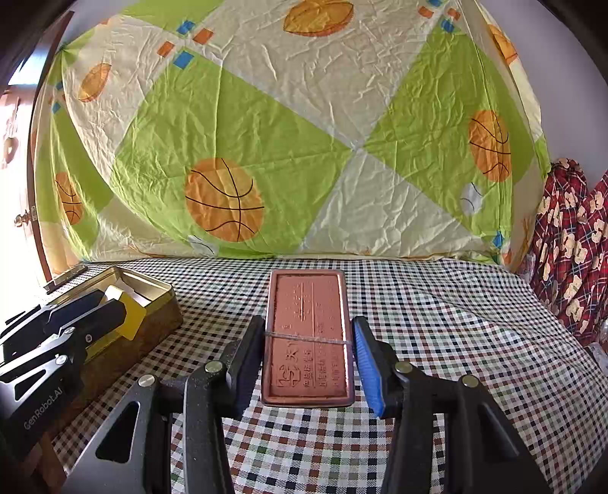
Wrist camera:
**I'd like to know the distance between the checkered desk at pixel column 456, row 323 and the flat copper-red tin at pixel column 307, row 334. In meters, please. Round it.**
0.25 m

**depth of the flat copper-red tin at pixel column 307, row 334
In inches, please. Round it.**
4 in

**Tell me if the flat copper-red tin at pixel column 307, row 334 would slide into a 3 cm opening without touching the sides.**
no

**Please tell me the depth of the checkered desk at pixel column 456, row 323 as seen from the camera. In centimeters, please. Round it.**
26 cm

